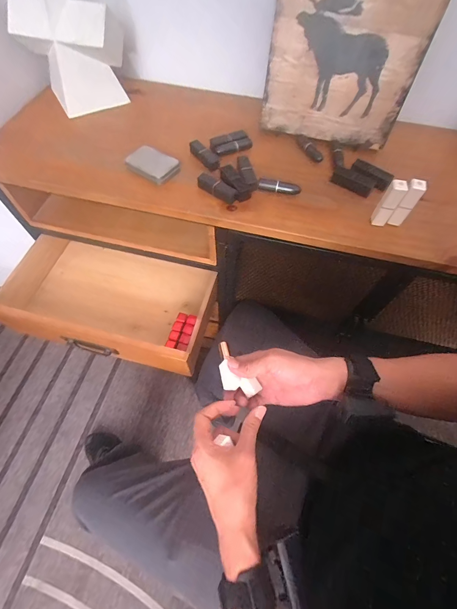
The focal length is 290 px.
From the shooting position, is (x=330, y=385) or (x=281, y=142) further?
(x=281, y=142)

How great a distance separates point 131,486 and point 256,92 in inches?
36.21

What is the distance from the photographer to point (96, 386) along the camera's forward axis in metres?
1.17

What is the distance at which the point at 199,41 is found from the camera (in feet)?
2.23

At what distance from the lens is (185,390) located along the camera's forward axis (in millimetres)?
1142

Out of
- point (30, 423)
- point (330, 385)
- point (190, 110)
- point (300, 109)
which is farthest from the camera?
point (30, 423)

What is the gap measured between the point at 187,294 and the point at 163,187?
29.7 cm

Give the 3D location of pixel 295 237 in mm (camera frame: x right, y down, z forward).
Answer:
(113, -113, 483)

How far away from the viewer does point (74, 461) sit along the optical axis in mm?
1026

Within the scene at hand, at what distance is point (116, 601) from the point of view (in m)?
0.88

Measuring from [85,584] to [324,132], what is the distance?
1392mm

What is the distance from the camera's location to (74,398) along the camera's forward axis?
112.8cm

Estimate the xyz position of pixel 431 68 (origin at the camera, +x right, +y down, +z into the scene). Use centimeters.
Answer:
(36.0, -41.9, 50.0)

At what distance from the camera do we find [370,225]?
0.49 metres

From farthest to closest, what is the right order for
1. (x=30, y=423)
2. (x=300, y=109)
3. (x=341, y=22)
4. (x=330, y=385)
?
(x=30, y=423) → (x=300, y=109) → (x=341, y=22) → (x=330, y=385)

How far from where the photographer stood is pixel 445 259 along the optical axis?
1.508 ft

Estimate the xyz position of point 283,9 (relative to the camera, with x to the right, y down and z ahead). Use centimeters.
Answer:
(9.2, -49.1, 46.8)

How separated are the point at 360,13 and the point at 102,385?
1.29 m

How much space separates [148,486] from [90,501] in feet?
0.32

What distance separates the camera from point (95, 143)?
587mm

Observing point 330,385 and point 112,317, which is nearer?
point 330,385

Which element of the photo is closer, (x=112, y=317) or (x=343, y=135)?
(x=343, y=135)

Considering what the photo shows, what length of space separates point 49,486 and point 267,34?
1402mm
